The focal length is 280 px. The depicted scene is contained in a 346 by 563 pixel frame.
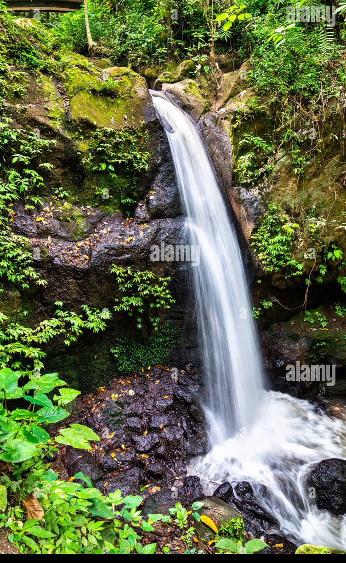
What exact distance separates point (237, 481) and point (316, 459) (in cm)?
136

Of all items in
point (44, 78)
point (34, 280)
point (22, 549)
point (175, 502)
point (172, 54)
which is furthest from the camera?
point (172, 54)

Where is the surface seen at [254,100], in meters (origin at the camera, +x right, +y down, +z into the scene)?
(1.75, -3.88, 5.96)

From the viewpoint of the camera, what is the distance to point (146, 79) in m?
8.49

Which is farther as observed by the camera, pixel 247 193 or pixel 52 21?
pixel 52 21

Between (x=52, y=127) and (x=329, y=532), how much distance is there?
7237 millimetres

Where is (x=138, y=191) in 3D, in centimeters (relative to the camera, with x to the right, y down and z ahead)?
(-72, -186, 578)

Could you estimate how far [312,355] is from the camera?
596 cm

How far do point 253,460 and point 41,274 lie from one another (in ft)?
14.6

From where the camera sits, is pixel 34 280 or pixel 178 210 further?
pixel 178 210

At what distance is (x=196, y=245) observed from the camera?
5712 millimetres

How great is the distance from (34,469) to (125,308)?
3.09 m

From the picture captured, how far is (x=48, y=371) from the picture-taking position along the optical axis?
15.2 feet

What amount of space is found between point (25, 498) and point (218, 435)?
3.62m

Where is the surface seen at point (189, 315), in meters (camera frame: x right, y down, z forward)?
(0.32, 0.67, 5.67)

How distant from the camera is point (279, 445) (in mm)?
4766

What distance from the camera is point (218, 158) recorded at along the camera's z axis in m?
6.49

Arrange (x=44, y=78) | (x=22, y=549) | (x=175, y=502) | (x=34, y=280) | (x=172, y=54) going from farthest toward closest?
1. (x=172, y=54)
2. (x=44, y=78)
3. (x=34, y=280)
4. (x=175, y=502)
5. (x=22, y=549)

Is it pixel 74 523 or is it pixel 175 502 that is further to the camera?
pixel 175 502

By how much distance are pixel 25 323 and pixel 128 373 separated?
2.08m

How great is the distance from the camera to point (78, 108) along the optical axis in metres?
5.37

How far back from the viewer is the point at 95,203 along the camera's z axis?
5411mm

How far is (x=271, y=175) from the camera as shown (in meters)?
5.93
